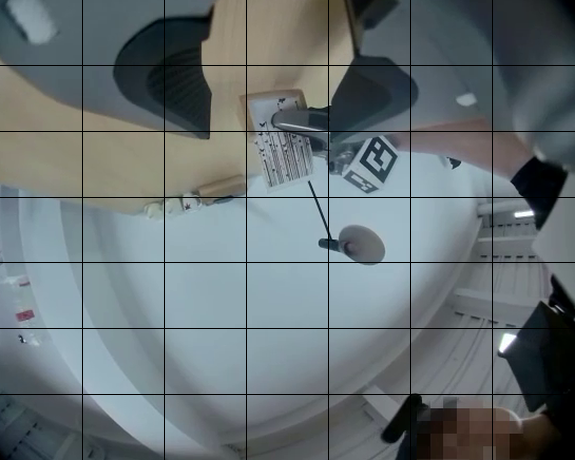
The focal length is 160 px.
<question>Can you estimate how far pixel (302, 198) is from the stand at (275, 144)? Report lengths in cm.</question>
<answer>77.2 cm</answer>
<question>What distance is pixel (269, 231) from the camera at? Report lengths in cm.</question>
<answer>89.7 cm</answer>
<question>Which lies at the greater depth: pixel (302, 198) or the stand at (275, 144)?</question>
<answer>Pixel (302, 198)</answer>
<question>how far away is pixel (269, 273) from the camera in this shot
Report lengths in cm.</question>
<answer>89.5 cm</answer>
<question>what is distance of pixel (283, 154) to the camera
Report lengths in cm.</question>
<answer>21.6 cm</answer>
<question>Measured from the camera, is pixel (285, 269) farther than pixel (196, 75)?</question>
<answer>Yes</answer>
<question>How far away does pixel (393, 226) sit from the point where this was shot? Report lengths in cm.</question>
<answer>125.4 cm</answer>
